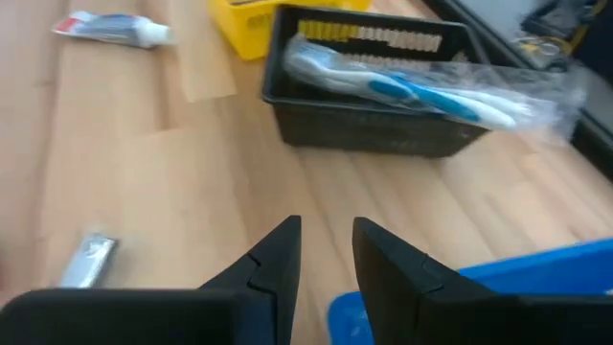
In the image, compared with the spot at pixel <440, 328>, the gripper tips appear higher.
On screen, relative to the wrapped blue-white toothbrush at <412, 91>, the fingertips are lower.
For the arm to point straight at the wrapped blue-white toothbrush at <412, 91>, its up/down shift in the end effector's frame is 4cm up.
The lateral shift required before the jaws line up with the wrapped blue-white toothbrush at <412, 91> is 6cm right.
